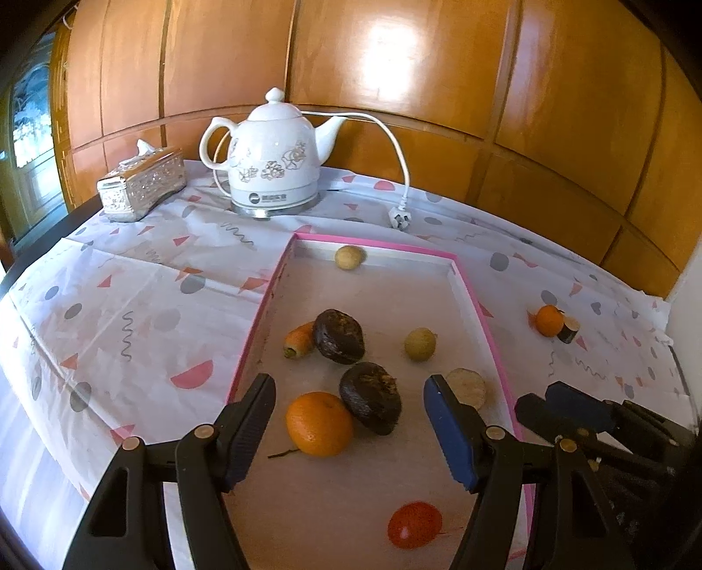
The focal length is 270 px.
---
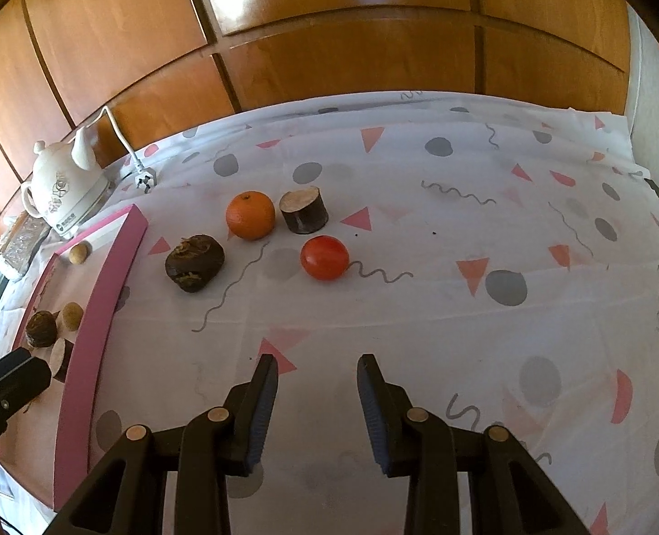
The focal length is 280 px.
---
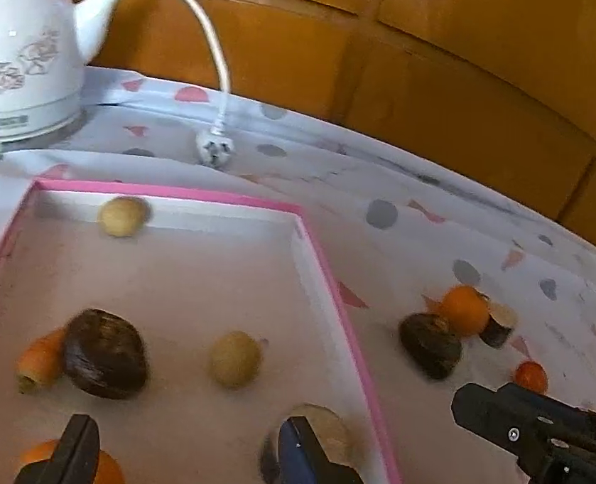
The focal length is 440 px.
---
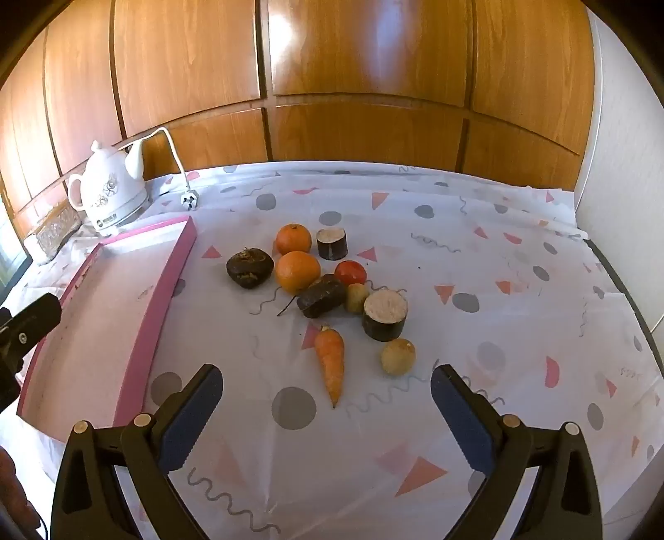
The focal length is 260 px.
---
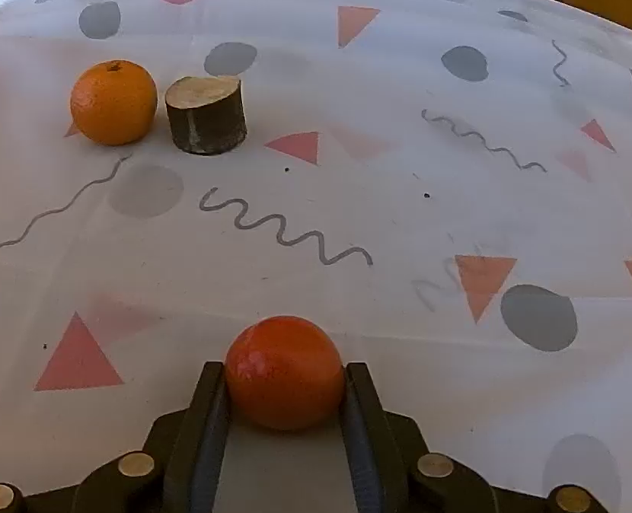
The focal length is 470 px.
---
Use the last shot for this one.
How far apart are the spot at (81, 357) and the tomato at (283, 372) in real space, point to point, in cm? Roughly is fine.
6
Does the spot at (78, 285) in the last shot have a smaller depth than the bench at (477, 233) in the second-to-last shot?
yes
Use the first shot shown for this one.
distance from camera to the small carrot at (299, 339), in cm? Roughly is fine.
19
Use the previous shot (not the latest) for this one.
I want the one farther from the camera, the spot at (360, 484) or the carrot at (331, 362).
carrot at (331, 362)
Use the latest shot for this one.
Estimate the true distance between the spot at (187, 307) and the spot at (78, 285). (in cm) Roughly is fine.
4
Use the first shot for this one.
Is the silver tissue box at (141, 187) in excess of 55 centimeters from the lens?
no
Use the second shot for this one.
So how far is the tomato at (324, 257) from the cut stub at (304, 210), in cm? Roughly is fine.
5
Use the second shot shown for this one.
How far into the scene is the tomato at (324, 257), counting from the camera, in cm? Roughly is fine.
17
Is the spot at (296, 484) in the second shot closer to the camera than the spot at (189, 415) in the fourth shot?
no
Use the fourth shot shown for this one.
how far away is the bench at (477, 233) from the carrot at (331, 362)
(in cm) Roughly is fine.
29
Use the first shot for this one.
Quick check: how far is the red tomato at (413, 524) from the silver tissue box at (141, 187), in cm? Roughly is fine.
58
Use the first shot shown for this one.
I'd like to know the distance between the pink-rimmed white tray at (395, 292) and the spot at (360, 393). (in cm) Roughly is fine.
14
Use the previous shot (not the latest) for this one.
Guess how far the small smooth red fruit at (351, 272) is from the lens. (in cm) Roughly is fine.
23
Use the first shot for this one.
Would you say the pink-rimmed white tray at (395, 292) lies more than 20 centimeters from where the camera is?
yes
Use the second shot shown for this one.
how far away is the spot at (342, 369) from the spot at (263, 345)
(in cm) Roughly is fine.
5
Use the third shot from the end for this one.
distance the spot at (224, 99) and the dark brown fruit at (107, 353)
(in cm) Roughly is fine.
27
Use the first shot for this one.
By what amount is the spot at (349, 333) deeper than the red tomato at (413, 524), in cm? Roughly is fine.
9
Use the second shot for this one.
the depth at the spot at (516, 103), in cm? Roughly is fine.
31
